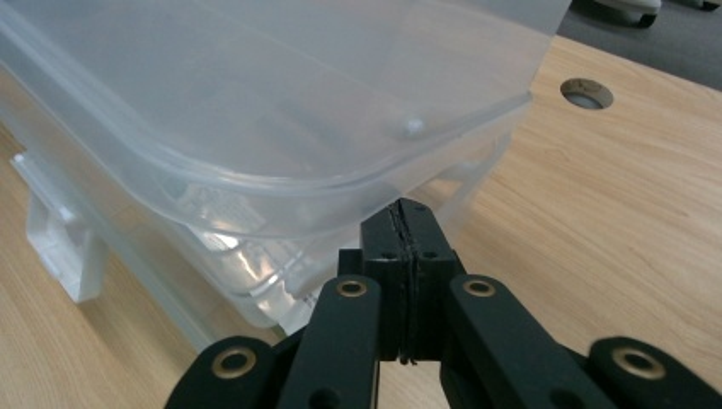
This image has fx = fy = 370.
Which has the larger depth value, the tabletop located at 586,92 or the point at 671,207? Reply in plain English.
In terms of distance to the camera, between the tabletop located at 586,92 and the point at 671,207 the larger belongs to the tabletop located at 586,92.

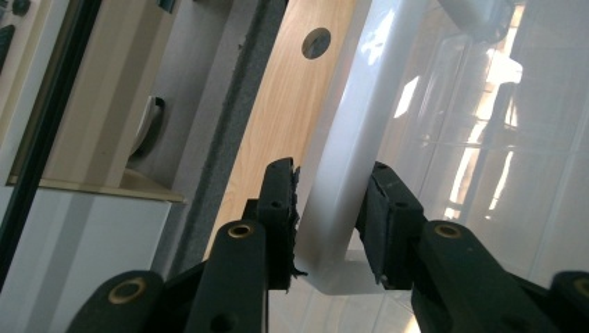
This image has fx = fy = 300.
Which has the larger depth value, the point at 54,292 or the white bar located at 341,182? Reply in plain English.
In terms of distance to the camera, between the point at 54,292 and the white bar located at 341,182 the larger belongs to the point at 54,292.

